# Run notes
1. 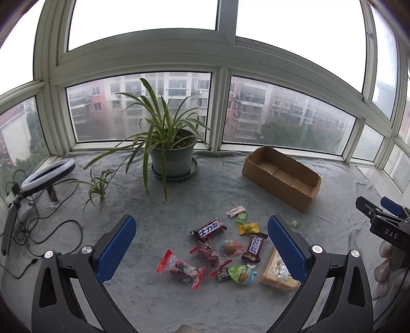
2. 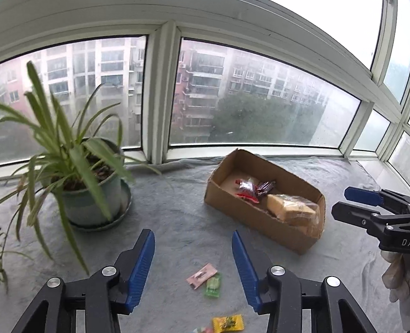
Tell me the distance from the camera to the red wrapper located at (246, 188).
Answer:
40.7 cm from the camera.
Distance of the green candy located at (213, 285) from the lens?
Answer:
Looks like 26.5 cm.
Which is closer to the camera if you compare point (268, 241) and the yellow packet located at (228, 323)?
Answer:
That's the yellow packet located at (228, 323).
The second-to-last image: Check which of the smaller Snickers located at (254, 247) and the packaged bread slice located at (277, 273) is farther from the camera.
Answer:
My answer is the smaller Snickers.
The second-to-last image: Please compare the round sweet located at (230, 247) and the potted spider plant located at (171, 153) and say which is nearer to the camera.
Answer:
The round sweet sits closer.
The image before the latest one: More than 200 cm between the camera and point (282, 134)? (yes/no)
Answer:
No.
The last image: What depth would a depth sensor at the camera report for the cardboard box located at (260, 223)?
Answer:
Depth: 35.2 cm.
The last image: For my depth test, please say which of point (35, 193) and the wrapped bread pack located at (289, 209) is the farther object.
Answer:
The wrapped bread pack located at (289, 209), by depth.
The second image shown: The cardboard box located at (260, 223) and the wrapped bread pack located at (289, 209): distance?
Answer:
6.3 cm or so.
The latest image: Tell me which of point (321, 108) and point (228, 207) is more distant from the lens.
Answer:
Point (321, 108) is farther.
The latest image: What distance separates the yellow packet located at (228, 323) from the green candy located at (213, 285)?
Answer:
Around 7.0 cm.
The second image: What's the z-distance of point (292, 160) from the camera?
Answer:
I'd say 63.9 cm.
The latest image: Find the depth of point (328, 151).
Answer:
About 75.8 cm from the camera.
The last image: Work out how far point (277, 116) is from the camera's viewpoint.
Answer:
The depth is 57.1 cm.
